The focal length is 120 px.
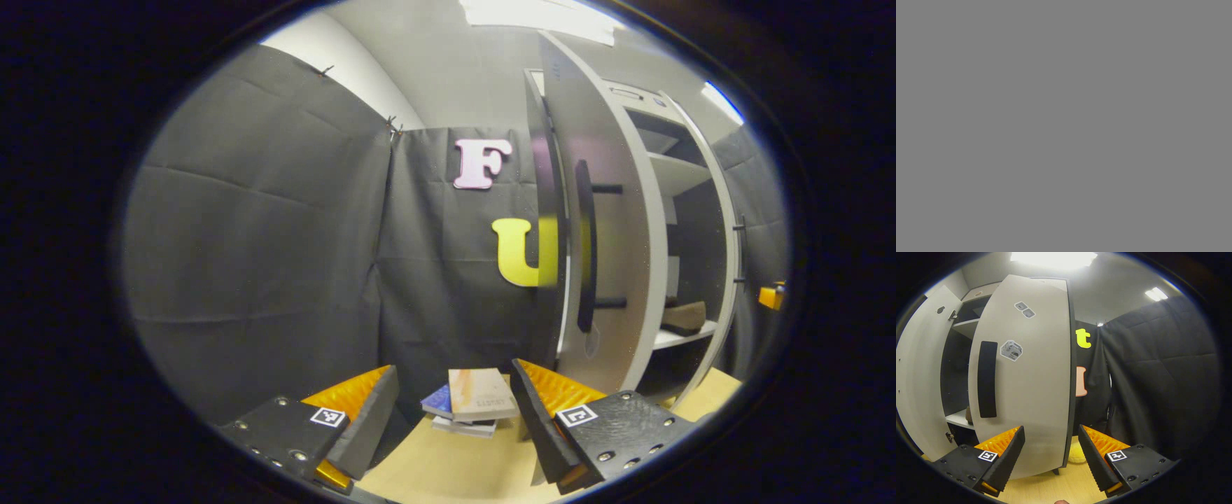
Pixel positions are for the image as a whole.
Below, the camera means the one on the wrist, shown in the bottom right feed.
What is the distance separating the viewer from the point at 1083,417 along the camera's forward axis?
1.068 metres

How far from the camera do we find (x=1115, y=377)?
3.441 feet

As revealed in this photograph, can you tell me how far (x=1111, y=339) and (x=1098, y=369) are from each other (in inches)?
16.08

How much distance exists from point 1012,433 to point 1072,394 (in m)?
0.208

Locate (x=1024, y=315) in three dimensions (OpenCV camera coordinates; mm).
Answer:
(-101, -194, 245)

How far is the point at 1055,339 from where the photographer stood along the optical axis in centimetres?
28.3

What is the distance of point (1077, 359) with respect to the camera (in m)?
1.120

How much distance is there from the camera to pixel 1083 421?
1066 millimetres

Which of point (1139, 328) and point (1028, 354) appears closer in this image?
point (1028, 354)

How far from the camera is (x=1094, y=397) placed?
109.5 cm

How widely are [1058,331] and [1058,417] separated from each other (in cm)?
26.5

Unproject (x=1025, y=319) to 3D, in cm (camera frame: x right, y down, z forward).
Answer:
(-9.7, -17.5, 24.7)

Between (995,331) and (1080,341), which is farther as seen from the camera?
(1080,341)

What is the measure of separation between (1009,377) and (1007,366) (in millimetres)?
30

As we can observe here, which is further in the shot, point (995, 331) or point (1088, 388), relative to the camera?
point (1088, 388)

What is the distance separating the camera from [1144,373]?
0.729 m

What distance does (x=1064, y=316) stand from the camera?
29.6 cm

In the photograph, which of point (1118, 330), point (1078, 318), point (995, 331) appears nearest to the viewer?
point (995, 331)

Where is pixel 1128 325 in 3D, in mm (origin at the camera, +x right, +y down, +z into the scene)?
(652, -578, 853)

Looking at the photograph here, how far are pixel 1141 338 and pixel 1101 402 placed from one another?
80.2 centimetres

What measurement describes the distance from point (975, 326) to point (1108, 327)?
1282 millimetres

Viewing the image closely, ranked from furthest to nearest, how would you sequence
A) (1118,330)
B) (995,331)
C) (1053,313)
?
(1118,330) → (1053,313) → (995,331)

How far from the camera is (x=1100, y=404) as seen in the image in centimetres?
108.4
